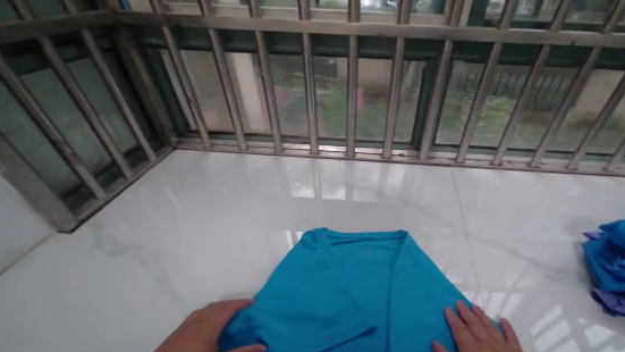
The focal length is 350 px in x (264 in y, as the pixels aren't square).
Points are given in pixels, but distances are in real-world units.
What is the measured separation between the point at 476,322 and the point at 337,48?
0.748m

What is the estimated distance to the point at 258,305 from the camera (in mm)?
571

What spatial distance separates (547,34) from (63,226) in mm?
1079

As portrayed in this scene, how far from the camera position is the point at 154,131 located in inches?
40.62

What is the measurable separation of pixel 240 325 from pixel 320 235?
0.813ft

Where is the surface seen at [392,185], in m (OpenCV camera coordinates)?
(0.269, 0.042, 1.121)

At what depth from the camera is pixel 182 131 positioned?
3.651 ft

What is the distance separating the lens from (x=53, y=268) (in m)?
0.749

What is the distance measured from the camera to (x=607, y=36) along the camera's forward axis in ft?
2.012

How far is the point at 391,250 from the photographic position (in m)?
0.658

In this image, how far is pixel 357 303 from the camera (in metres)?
0.558

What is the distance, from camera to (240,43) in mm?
848

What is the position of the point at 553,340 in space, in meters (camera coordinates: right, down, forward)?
(1.196, 1.080, 1.558)

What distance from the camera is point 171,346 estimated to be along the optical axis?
447mm

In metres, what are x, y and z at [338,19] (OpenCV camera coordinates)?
(0.058, -0.421, 0.724)
